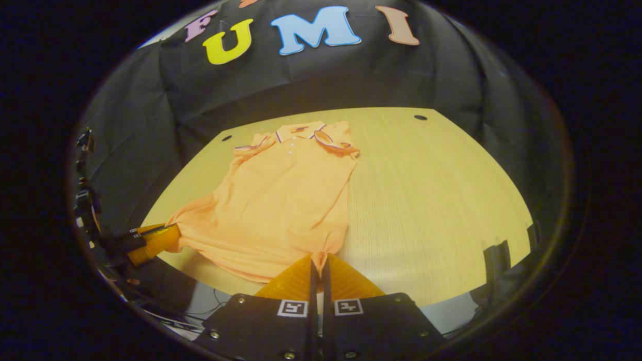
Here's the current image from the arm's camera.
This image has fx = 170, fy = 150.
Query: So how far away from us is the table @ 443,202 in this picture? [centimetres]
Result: 23.9 cm
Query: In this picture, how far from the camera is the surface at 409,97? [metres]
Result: 0.580 m
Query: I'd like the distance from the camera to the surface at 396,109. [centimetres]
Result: 61.0 cm
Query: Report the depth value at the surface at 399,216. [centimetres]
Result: 24.2 cm
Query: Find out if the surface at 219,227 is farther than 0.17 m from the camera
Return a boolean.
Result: true
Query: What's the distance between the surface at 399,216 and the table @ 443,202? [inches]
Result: 3.9 in
